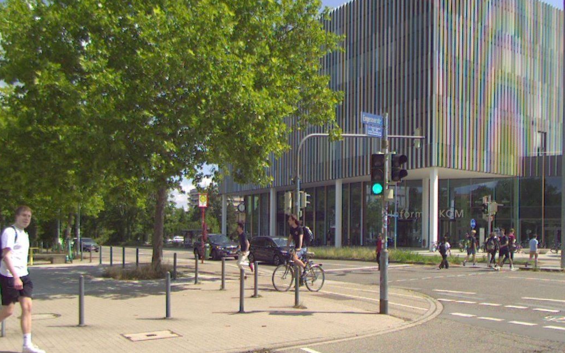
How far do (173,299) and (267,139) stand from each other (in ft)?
16.3

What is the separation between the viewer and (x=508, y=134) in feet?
201

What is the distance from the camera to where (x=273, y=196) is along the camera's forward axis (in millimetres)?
77810

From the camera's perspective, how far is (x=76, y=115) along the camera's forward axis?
1423cm

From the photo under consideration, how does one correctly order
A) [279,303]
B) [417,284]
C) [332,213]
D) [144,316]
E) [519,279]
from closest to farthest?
[144,316]
[279,303]
[417,284]
[519,279]
[332,213]

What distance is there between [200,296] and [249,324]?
333 cm

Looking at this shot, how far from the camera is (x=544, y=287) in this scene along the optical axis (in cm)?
1553

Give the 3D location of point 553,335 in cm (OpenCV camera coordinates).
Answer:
(418, 235, 823)

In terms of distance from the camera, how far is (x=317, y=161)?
68.6 metres

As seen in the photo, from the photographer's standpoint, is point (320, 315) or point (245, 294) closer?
point (320, 315)

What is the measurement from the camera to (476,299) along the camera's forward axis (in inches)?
506

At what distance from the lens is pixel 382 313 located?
10.4 m

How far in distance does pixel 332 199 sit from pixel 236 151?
172ft

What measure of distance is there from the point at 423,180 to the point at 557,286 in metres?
49.4

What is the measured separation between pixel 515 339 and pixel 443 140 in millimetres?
48992

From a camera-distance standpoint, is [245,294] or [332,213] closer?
[245,294]

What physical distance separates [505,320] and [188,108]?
9186 millimetres

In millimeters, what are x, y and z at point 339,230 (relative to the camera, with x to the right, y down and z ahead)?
(6857, 6391, 65698)

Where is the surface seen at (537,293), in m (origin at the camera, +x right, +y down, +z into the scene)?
(6.60, 2.92, 13.94)

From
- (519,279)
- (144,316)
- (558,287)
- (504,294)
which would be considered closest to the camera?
(144,316)

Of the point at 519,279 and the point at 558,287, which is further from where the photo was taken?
the point at 519,279

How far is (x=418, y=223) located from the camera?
210 feet

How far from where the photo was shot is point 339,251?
115 feet
